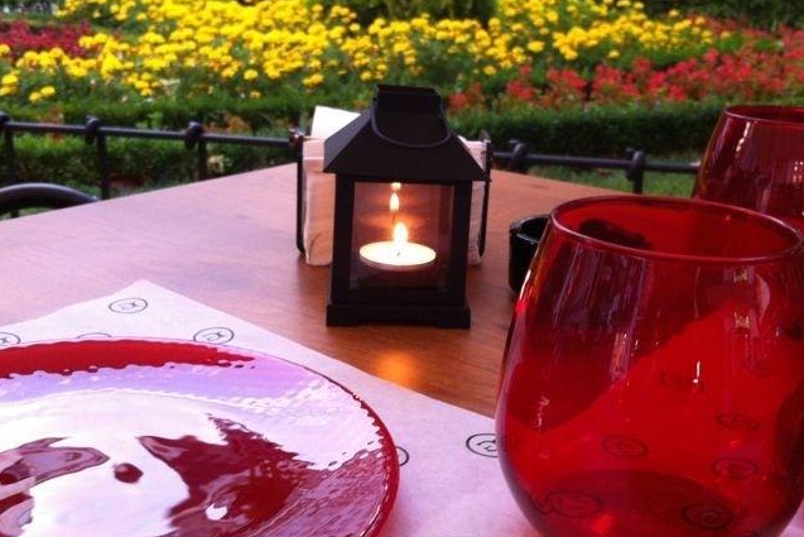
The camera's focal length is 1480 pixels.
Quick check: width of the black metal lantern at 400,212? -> 6.5 centimeters
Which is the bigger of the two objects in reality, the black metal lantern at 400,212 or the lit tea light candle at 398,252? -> The black metal lantern
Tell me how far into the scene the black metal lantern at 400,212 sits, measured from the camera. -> 74.5 centimeters
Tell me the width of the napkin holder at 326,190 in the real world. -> 10.3 centimeters
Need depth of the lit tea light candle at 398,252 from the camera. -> 74.2 centimeters
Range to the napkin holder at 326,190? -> 79.7 centimeters
